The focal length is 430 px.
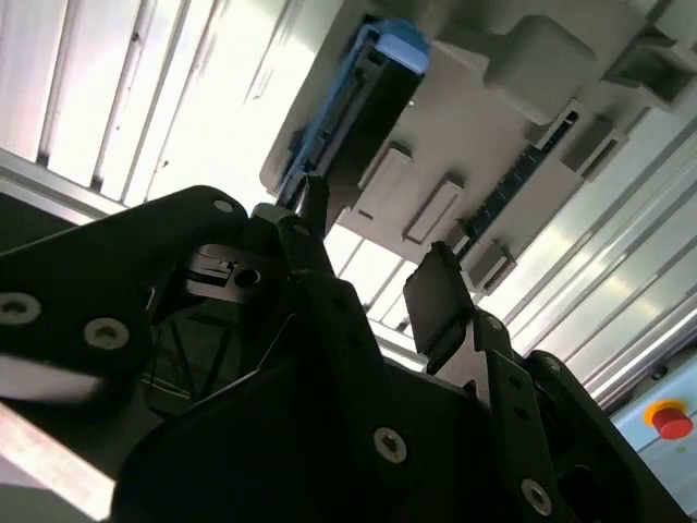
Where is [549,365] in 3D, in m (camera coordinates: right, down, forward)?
(0.053, 0.028, 0.113)

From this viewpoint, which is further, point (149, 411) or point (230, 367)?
point (230, 367)

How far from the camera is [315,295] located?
0.087 meters

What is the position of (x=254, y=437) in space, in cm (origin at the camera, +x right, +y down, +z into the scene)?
(-1.4, 2.7, 6.5)

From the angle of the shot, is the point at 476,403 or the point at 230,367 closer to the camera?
the point at 476,403

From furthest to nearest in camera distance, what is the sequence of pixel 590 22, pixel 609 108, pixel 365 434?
pixel 609 108, pixel 590 22, pixel 365 434

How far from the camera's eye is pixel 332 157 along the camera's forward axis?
0.158 meters

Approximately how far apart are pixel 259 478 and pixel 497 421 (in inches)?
1.76

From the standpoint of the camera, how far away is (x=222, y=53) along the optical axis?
0.282 meters

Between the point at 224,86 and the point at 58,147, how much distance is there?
0.444 ft

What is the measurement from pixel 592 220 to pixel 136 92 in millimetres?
354

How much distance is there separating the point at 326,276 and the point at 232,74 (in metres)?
0.243

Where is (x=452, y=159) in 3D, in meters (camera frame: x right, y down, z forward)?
(0.076, -0.071, 0.308)

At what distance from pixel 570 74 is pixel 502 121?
0.486 feet

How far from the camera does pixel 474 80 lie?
281 mm

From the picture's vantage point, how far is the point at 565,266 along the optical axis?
363 millimetres

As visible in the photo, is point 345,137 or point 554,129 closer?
point 345,137

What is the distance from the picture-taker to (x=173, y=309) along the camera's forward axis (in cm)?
9.5

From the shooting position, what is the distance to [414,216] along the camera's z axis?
1.084 feet

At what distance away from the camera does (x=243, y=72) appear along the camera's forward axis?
288 mm

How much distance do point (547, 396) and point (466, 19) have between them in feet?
0.793

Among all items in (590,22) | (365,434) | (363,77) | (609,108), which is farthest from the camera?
(609,108)

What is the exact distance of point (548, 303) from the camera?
383 millimetres
